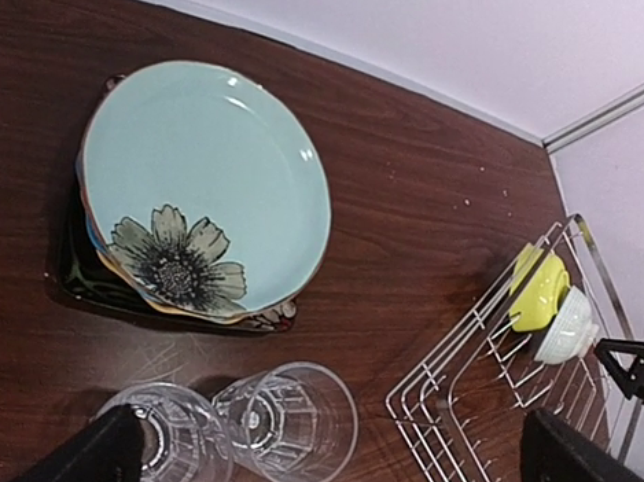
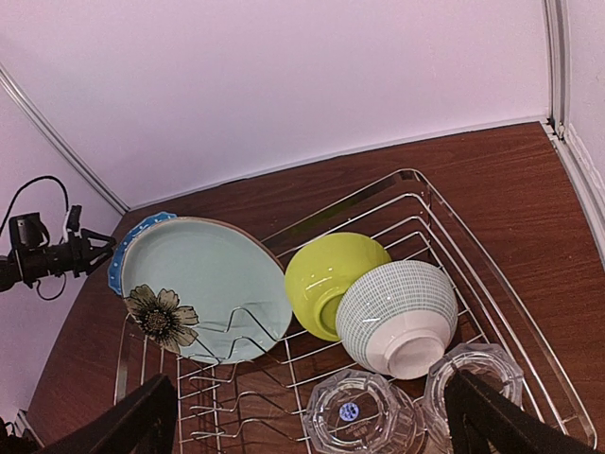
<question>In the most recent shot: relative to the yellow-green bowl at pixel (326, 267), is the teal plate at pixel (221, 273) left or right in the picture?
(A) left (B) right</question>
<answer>A</answer>
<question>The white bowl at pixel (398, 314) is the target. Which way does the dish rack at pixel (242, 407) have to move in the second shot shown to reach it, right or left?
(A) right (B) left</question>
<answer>A</answer>
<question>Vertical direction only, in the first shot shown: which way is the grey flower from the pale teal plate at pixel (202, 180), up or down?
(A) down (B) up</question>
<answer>A</answer>
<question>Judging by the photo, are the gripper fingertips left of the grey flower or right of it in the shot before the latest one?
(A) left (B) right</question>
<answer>B</answer>
